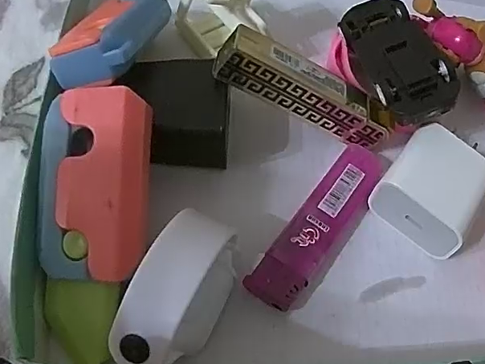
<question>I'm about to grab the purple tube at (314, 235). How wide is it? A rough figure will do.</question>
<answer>roughly 2 cm</answer>
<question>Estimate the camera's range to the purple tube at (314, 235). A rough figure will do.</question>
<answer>roughly 19 cm</answer>
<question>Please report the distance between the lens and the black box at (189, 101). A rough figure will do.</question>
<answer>roughly 19 cm</answer>
